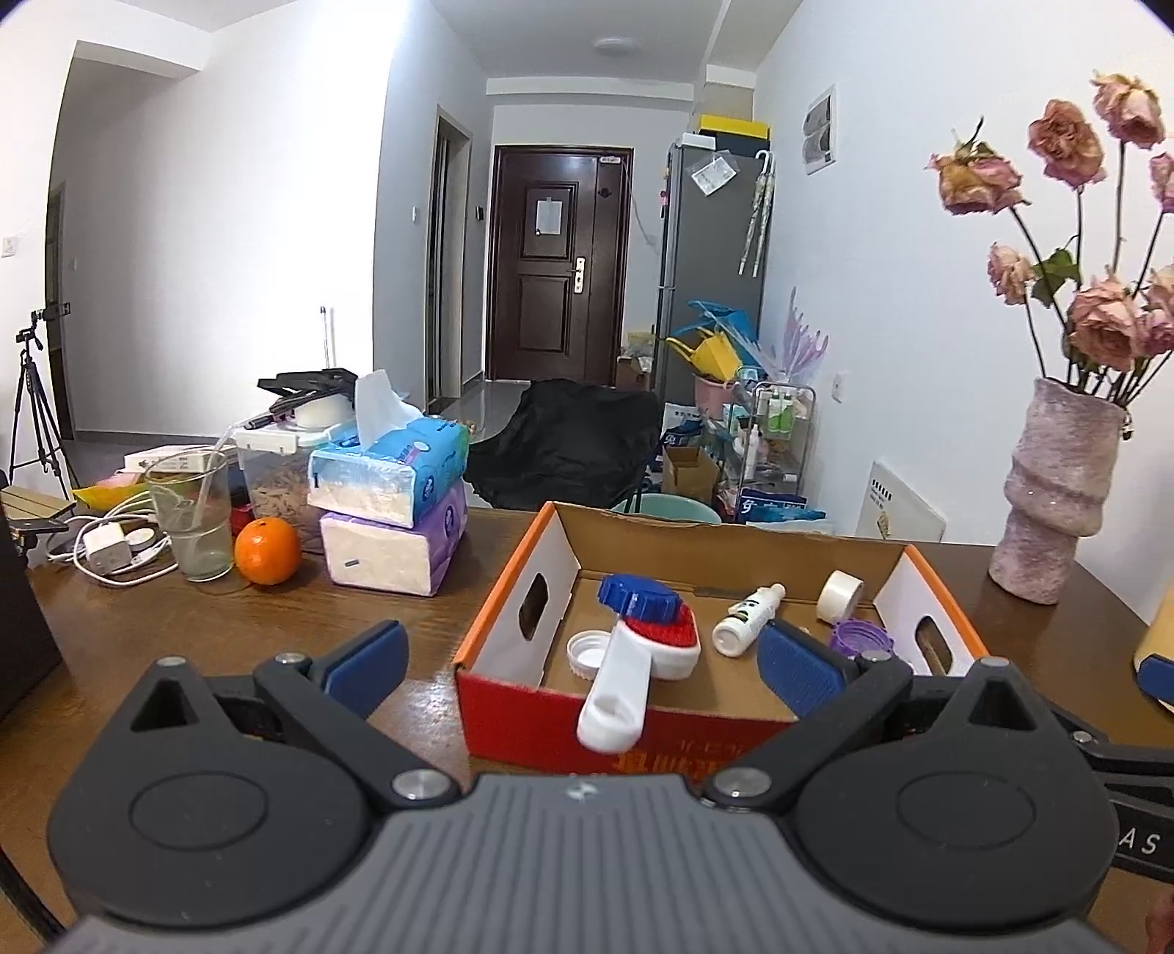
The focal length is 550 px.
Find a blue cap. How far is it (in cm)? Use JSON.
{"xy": [637, 597], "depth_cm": 33.2}
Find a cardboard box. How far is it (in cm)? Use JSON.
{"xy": [519, 697], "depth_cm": 26.2}
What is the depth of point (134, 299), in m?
2.44
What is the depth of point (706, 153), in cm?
251.5
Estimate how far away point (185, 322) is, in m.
2.49
